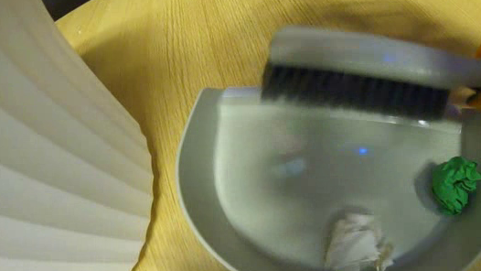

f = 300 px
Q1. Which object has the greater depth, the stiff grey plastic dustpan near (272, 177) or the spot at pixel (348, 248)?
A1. stiff grey plastic dustpan near (272, 177)

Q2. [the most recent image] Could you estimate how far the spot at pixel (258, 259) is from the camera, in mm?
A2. 147

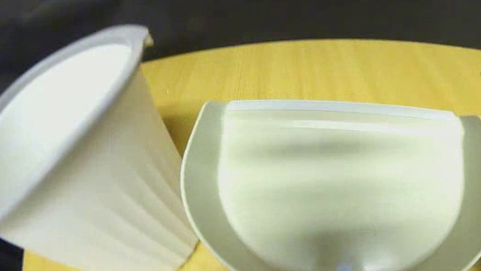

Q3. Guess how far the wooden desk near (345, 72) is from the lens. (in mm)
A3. 495

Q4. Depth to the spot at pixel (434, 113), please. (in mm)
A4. 153

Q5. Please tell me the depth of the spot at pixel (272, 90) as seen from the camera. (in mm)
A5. 495

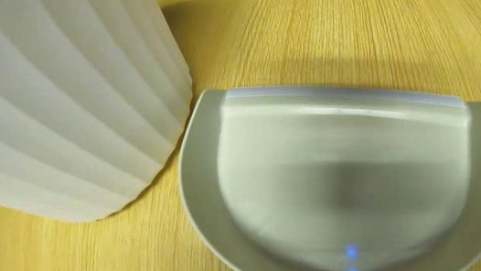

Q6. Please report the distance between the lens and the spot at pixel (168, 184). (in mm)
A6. 236

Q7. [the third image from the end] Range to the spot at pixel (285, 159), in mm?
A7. 178

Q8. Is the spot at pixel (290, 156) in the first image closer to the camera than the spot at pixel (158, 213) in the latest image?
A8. Yes.

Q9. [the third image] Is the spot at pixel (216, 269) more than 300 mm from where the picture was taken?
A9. No.

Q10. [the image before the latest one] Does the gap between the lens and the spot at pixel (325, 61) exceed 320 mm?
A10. Yes.

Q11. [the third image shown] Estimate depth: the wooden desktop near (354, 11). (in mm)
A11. 295

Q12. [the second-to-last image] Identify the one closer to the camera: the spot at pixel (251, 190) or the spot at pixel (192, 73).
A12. spot at pixel (251, 190)

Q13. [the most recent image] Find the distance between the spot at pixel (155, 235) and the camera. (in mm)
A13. 219

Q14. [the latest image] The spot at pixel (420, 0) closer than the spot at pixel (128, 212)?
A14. No.

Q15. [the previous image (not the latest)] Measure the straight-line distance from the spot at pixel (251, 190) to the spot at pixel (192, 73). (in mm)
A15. 432

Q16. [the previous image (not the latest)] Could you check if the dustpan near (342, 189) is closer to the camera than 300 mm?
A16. Yes.

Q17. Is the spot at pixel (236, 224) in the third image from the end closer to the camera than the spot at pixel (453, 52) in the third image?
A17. Yes.

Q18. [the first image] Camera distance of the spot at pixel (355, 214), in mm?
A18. 149

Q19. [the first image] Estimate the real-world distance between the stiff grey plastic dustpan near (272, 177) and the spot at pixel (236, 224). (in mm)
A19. 39

